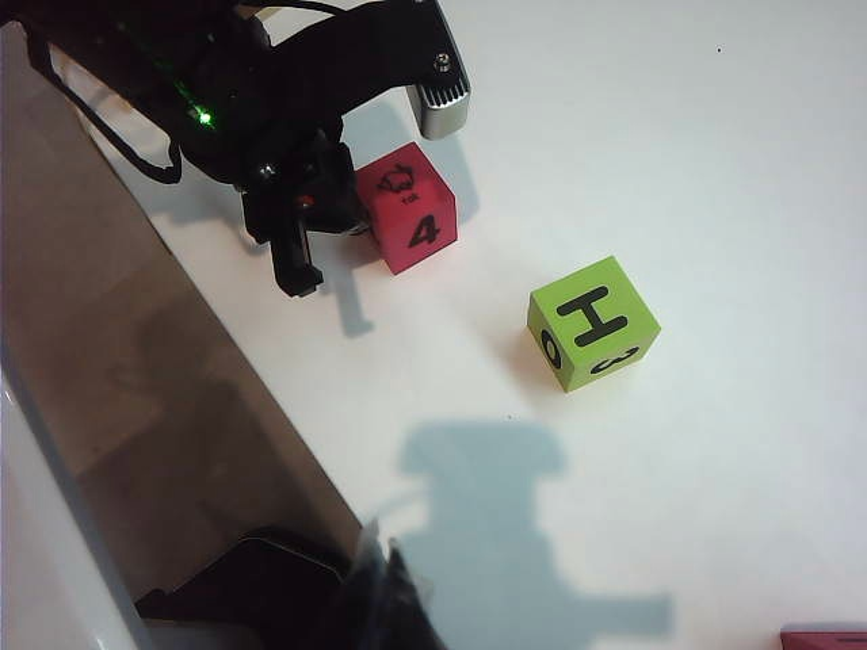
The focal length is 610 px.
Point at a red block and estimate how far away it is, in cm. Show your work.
Position in the image: (408, 199)
Opposite edges: (382, 157), (432, 252)
Size in pixels = sqrt((432 - 382)**2 + (252 - 157)**2) = 107 px
True size ~ 6.7 cm
Depth = focal length * true size / size in pixels = 610 * 6.7 / 107 = 38.2 cm
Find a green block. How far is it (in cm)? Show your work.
Position in the image: (591, 324)
Opposite edges: (541, 347), (639, 298)
Size in pixels = sqrt((639 - 541)**2 + (347 - 298)**2) = 110 px
True size ~ 6.2 cm
Depth = focal length * true size / size in pixels = 610 * 6.2 / 110 = 34.4 cm
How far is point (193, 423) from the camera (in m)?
1.18
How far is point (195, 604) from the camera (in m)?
0.92
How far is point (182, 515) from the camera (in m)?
1.12
